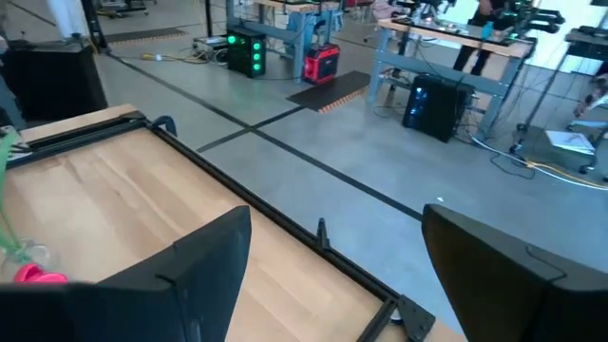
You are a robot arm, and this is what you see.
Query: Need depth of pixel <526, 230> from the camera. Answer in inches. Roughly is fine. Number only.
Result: 75
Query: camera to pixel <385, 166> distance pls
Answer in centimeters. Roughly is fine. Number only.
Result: 232
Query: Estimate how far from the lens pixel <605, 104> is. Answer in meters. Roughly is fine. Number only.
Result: 2.71
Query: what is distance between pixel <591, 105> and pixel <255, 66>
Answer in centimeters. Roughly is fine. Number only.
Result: 325
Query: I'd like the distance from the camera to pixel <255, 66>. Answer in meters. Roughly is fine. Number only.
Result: 3.53
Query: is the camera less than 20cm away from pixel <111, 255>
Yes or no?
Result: no
